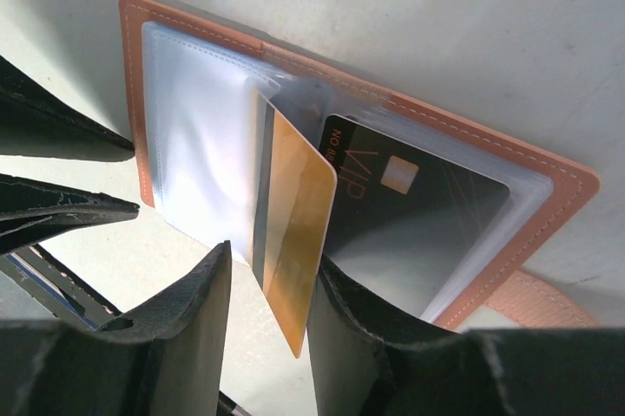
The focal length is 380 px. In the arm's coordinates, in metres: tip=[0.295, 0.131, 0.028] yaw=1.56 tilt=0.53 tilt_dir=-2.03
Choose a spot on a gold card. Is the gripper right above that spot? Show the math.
Gold card: pixel (294, 225)
Going straight down, the gripper lands at: (266, 250)
Error right in the image ≈ 0.014 m
Error up in the image ≈ 0.023 m
Image right, in the arm's axes = (cos(yaw), sin(yaw)) = (cos(1.56), sin(1.56)) = (0.011, 1.000)
Image up, in the arm's axes = (-sin(yaw), cos(yaw)) = (-1.000, 0.011)
Move = error right × image right + error up × image up = 0.014 × (0.011, 1.000) + 0.023 × (-1.000, 0.011) = (-0.023, 0.014) m
New position = tip + move = (0.295, 0.131) + (-0.023, 0.014) = (0.272, 0.145) m
Length of the move = √((-0.023)² + 0.014²) = 0.027 m
Lined up (within 0.02 m)? 0.027 ≥ 0.02, so no
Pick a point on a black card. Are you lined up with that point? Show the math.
Black card: pixel (411, 208)
Going straight down, the gripper lands at: (266, 250)
Error right in the image ≈ 0.048 m
Error up in the image ≈ 0.034 m
Image right, in the arm's axes = (cos(yaw), sin(yaw)) = (cos(1.56), sin(1.56)) = (0.011, 1.000)
Image up, in the arm's axes = (-sin(yaw), cos(yaw)) = (-1.000, 0.011)
Move = error right × image right + error up × image up = 0.048 × (0.011, 1.000) + 0.034 × (-1.000, 0.011) = (-0.033, 0.048) m
New position = tip + move = (0.295, 0.131) + (-0.033, 0.048) = (0.262, 0.179) m
Length of the move = √((-0.033)² + 0.048²) = 0.058 m
Lined up (within 0.02 m)? 0.058 ≥ 0.02, so no
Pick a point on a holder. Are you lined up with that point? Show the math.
Holder: pixel (463, 121)
Going straight down, the gripper lands at: (266, 250)
Error right in the image ≈ 0.054 m
Error up in the image ≈ 0.061 m
Image right, in the arm's axes = (cos(yaw), sin(yaw)) = (cos(1.56), sin(1.56)) = (0.011, 1.000)
Image up, in the arm's axes = (-sin(yaw), cos(yaw)) = (-1.000, 0.011)
Move = error right × image right + error up × image up = 0.054 × (0.011, 1.000) + 0.061 × (-1.000, 0.011) = (-0.060, 0.055) m
New position = tip + move = (0.295, 0.131) + (-0.060, 0.055) = (0.235, 0.186) m
Length of the move = √((-0.060)² + 0.055²) = 0.081 m
Lined up (within 0.02 m)? 0.081 ≥ 0.02, so no
